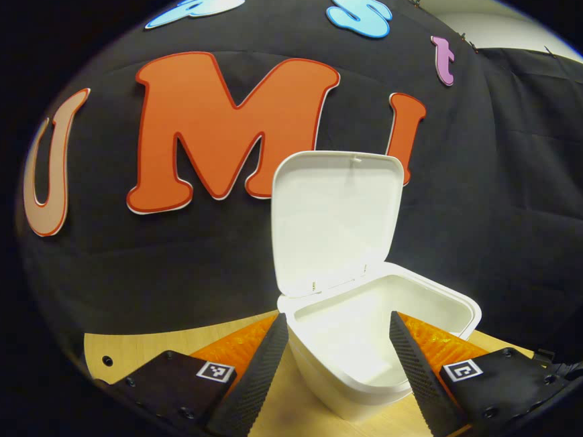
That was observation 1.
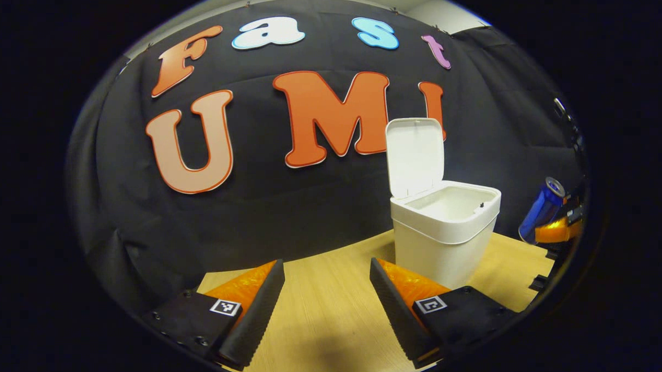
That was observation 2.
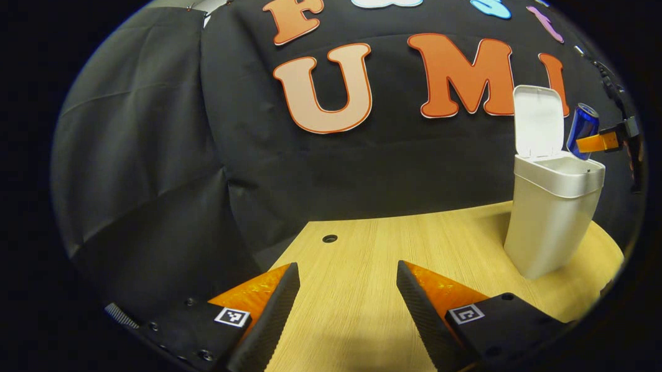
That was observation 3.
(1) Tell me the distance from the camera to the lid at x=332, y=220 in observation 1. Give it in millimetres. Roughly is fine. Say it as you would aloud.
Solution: Two hundred sixty-six millimetres
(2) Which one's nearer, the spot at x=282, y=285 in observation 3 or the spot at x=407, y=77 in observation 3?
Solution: The spot at x=282, y=285 in observation 3
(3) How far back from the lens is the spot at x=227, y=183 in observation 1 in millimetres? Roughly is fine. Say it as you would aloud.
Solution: Three hundred sixty-four millimetres
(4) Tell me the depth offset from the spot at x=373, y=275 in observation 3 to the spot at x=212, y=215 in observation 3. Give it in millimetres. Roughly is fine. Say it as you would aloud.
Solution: One hundred seventy-six millimetres
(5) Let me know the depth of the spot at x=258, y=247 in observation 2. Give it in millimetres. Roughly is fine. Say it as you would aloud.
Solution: Five hundred thirteen millimetres
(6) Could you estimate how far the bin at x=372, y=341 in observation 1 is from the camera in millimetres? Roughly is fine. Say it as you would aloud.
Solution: Three hundred forty-two millimetres
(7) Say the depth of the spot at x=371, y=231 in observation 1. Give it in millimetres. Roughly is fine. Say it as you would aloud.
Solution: Three hundred two millimetres
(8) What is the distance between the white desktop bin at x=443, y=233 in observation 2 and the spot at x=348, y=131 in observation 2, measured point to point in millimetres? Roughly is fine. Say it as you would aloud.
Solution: Four hundred two millimetres
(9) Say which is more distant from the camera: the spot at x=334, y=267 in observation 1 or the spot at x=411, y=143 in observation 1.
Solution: The spot at x=411, y=143 in observation 1
